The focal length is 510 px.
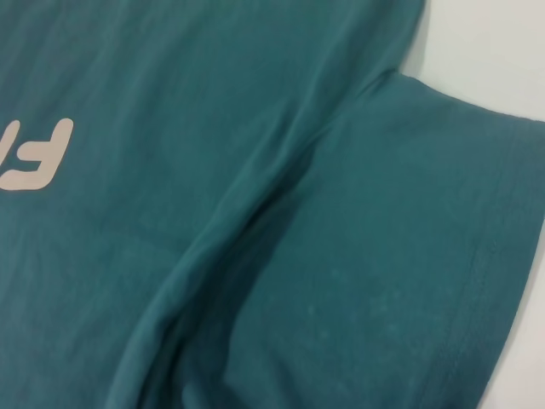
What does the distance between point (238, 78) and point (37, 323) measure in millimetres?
156

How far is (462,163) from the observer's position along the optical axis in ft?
0.732

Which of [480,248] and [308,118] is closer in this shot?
[480,248]

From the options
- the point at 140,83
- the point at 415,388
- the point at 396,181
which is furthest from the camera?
the point at 140,83

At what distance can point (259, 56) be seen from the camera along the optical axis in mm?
277

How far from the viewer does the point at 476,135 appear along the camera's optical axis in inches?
8.94

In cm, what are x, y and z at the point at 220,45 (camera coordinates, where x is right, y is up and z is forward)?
(-3.1, 8.9, 28.8)

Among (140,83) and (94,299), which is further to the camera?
(140,83)

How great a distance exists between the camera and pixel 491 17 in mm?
253

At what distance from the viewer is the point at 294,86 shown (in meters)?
0.261

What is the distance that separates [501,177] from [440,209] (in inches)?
1.11

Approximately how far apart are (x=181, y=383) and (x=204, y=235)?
0.210ft

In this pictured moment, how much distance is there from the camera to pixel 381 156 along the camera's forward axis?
0.762 feet

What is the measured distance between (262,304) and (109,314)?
72mm

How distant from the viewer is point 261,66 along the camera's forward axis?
0.273 meters

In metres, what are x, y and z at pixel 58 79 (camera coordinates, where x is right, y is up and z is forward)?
(-0.132, 0.076, 0.313)

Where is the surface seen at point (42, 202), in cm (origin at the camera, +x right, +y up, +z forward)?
(-12.4, 0.2, 27.4)

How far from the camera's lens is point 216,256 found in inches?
9.12

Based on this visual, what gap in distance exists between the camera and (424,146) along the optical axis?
0.229 meters

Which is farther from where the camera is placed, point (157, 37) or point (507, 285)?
point (157, 37)

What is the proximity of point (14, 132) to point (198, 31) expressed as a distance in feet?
0.400

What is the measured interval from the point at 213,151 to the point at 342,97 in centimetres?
6.9

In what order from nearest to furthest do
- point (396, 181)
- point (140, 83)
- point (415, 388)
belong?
point (415, 388)
point (396, 181)
point (140, 83)
